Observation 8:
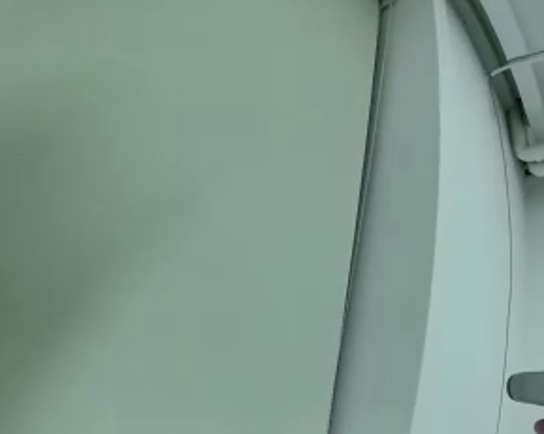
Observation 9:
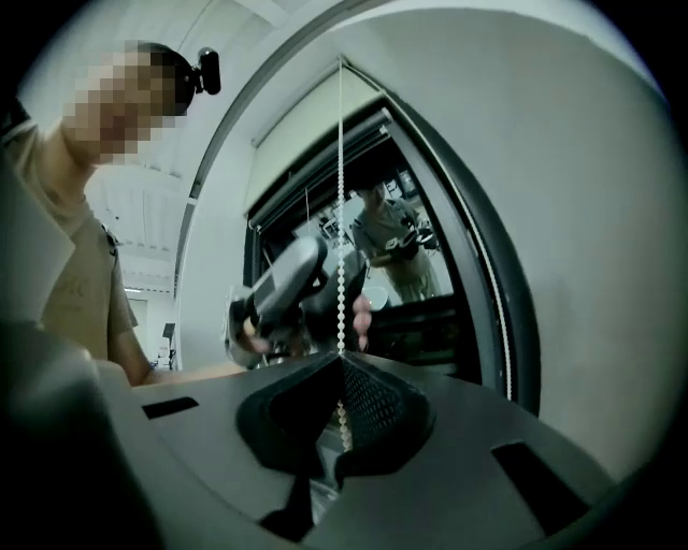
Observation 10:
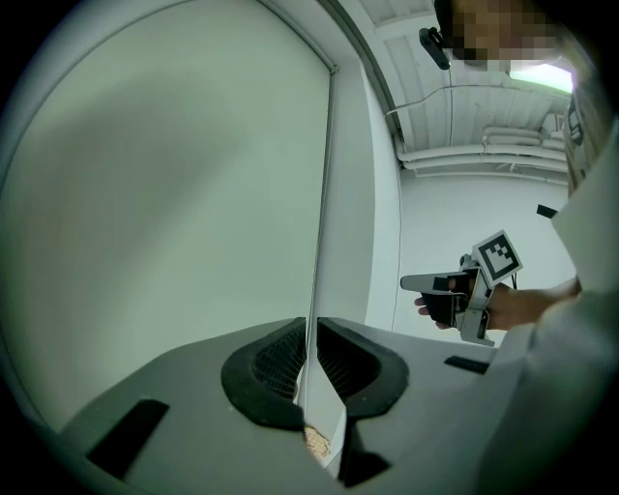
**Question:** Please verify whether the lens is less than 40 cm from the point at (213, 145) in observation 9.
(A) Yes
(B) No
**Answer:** (B) No

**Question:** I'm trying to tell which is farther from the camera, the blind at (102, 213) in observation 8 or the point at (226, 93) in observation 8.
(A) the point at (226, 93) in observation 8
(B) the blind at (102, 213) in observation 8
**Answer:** (A) the point at (226, 93) in observation 8

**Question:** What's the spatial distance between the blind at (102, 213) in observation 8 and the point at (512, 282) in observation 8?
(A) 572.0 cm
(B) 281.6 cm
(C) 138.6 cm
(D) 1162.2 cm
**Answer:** (C) 138.6 cm

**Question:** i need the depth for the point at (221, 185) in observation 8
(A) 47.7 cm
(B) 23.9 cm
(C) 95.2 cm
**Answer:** (A) 47.7 cm

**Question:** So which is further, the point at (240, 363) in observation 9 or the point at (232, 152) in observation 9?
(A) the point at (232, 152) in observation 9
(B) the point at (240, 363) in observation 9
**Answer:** (A) the point at (232, 152) in observation 9

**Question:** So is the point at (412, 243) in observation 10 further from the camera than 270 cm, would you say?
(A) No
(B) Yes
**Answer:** (A) No

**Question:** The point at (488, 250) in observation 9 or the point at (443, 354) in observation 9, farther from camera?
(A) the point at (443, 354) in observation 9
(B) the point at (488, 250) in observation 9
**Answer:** (A) the point at (443, 354) in observation 9

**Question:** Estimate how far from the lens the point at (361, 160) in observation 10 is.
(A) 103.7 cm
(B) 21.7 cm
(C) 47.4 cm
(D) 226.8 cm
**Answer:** (C) 47.4 cm

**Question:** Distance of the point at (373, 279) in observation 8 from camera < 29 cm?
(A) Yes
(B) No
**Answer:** (B) No

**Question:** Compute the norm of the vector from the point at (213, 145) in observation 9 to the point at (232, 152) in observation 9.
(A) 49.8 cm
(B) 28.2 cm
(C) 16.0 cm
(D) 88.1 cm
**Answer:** (A) 49.8 cm

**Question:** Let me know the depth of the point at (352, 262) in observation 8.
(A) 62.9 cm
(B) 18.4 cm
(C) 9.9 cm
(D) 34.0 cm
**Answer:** (A) 62.9 cm

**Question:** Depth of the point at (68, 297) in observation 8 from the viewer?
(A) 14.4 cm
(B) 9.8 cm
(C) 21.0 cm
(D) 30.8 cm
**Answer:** (D) 30.8 cm

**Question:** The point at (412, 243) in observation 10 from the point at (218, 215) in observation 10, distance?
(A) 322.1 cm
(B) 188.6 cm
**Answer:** (B) 188.6 cm

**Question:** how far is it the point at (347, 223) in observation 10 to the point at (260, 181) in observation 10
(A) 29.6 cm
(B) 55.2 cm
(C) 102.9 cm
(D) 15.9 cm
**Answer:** (A) 29.6 cm

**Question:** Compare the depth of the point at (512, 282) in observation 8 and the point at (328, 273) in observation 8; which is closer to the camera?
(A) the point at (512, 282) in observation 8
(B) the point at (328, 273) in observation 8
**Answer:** (B) the point at (328, 273) in observation 8

